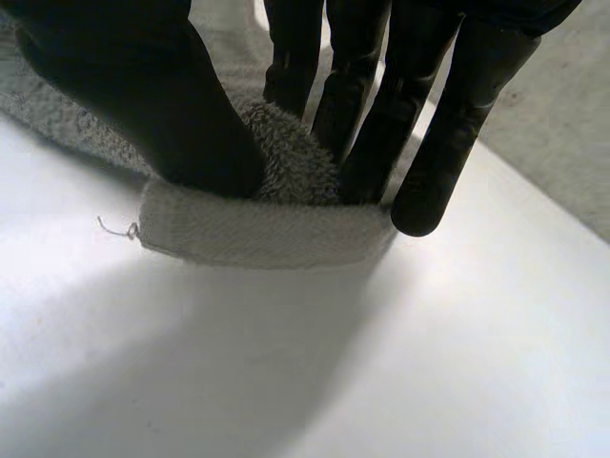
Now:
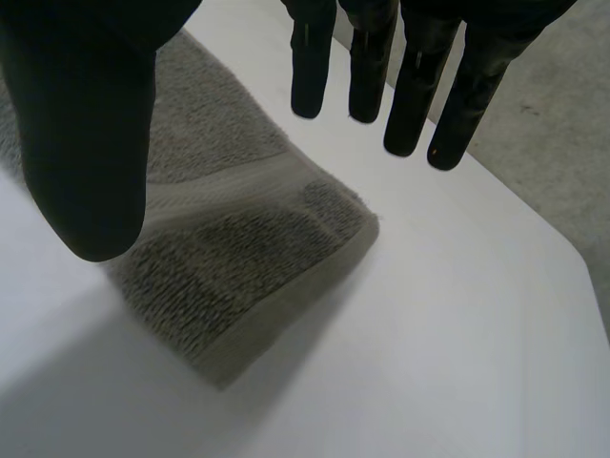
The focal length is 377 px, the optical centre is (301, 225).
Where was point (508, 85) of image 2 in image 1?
out of view
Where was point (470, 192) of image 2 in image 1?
[592, 275]
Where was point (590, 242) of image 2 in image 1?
out of view
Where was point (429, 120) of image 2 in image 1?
[527, 181]
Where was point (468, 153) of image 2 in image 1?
[579, 222]
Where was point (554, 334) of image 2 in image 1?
out of view
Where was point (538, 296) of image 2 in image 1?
out of view
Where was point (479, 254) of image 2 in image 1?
out of view
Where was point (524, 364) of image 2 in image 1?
out of view
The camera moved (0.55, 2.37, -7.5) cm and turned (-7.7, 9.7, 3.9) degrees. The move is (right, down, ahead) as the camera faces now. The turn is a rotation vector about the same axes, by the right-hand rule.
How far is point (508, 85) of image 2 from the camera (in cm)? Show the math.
Same point in image 1: out of view, so can't triangulate
Depth ≈ 58.9 cm
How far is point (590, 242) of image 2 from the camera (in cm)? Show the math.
Same point in image 1: out of view, so can't triangulate
Depth ≈ 61.7 cm
